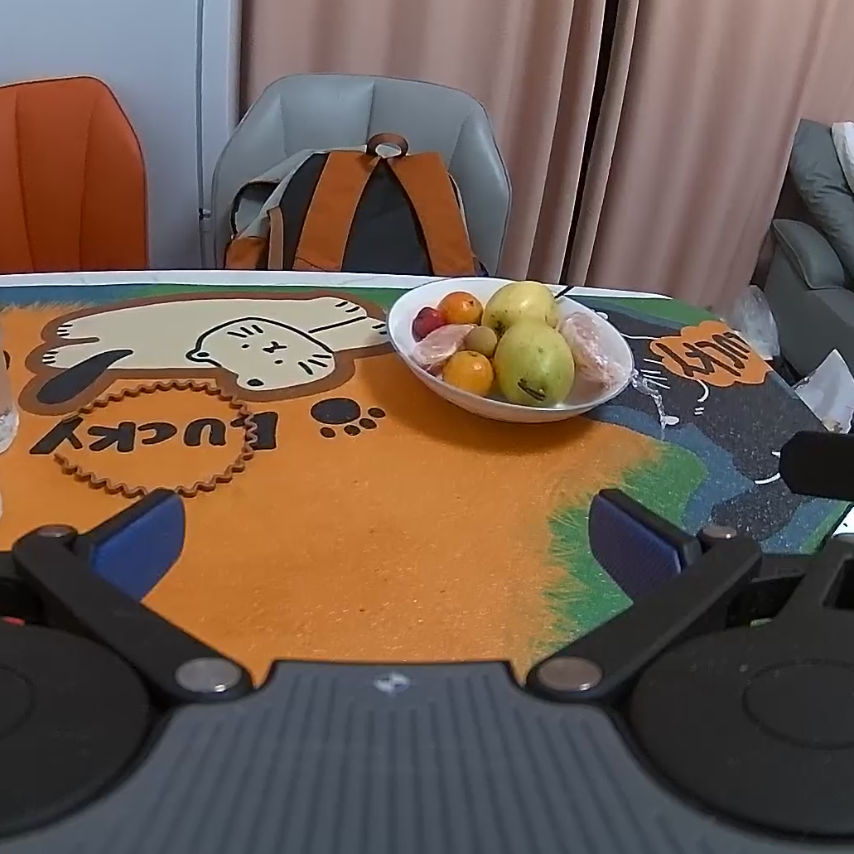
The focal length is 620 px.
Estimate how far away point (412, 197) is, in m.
0.884
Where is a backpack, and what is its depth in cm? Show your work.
Pixel: (365, 212)
Endpoints: (236, 198), (462, 206)
Size in the image = sqrt((462 - 236)^2 + (206 - 198)^2) = 226 px
Actual size ≈ 34.0 cm
Distance = focal length * actual size / size in the image = 620 * 34.0 / 226 = 93.3 cm
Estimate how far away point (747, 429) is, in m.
0.476
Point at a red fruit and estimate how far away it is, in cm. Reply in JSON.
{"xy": [430, 316], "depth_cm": 52.3}
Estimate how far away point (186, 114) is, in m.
1.073
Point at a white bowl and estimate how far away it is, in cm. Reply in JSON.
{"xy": [471, 402], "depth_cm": 42.3}
